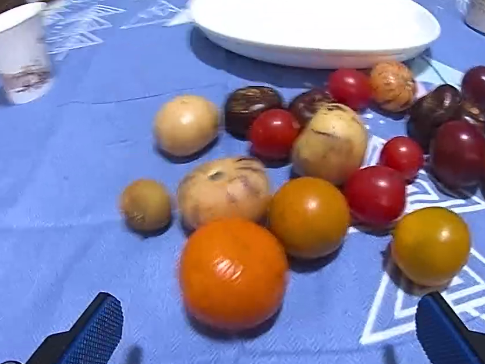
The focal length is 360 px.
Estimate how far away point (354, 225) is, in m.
0.187
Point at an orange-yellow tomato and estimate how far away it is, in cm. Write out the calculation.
Pixel: (309, 216)
Edge pixels: (284, 183), (335, 251)
Apparent size = sqrt((335 - 284)^2 + (251 - 183)^2) = 85 px
Physical size: about 3.9 cm
Depth = focal length * physical size / apparent size = 360 * 3.9 / 85 = 16.5 cm
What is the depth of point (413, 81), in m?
0.245
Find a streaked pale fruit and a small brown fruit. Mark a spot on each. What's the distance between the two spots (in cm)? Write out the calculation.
Streaked pale fruit: at (223, 192), depth: about 15.8 cm
Small brown fruit: at (146, 205), depth: about 17.1 cm
Gap in the image plane: about 4.1 cm
Depth gap = 17.1 - 15.8 = 1.3 cm
Total distance = sqrt(gap in the image plane^2 + depth gap^2) = sqrt(4.1^2 + 1.3^2) = 4.3 cm
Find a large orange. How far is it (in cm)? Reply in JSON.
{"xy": [233, 274], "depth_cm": 12.9}
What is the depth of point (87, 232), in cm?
18.2
